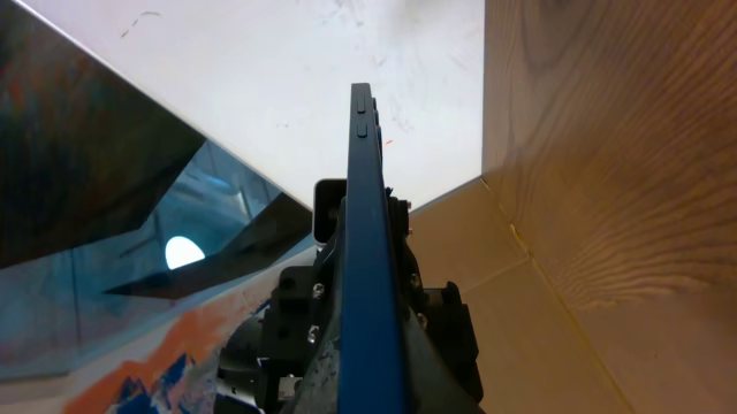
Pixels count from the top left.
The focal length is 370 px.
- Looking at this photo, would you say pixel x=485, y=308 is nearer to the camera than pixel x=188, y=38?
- No.
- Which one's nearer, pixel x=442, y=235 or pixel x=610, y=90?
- Pixel x=610, y=90.
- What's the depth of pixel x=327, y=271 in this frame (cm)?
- Roughly 16.3 cm.
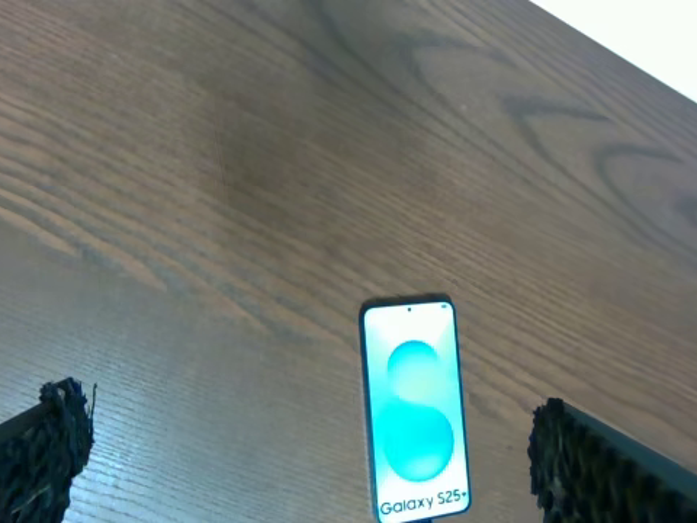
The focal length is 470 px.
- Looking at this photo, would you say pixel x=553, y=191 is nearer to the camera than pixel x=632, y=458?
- No.
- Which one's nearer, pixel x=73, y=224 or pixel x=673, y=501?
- Pixel x=673, y=501.
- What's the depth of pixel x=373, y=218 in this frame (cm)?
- Roughly 36.3 cm.
